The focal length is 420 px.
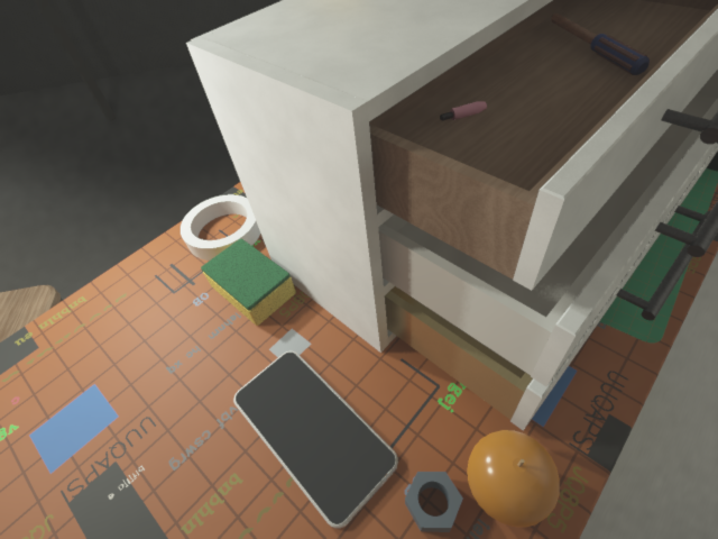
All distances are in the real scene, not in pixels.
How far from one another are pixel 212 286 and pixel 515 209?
0.39 metres

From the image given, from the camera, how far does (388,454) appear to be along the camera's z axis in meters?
0.36

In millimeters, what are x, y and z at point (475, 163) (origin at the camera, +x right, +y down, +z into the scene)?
(89, -81, 317)

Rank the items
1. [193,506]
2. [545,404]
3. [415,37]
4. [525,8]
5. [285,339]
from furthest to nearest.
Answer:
[285,339], [545,404], [193,506], [525,8], [415,37]

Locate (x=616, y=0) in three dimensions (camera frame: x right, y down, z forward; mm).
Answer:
(302, -315, 488)

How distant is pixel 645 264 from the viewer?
18.37 inches

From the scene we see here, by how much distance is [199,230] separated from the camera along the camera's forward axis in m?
0.57

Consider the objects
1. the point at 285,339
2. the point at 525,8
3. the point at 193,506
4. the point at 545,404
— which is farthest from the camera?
the point at 285,339

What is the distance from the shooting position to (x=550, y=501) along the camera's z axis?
0.946ft

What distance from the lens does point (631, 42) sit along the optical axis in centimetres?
41.8

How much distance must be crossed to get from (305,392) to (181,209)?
5.222ft

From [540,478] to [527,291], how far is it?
0.14 m

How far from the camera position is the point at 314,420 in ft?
1.25

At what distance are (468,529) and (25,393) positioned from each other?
0.46m

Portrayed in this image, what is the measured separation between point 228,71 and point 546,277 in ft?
0.96

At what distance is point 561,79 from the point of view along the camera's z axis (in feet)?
1.26

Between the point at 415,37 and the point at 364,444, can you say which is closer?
the point at 415,37

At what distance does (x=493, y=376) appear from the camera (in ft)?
1.10

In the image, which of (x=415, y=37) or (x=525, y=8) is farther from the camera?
(x=525, y=8)

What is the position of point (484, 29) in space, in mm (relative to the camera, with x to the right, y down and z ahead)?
(84, -161, 280)

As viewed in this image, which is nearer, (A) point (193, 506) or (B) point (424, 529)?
(B) point (424, 529)

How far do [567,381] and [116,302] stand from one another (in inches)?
20.09

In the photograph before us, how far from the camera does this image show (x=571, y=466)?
1.127ft
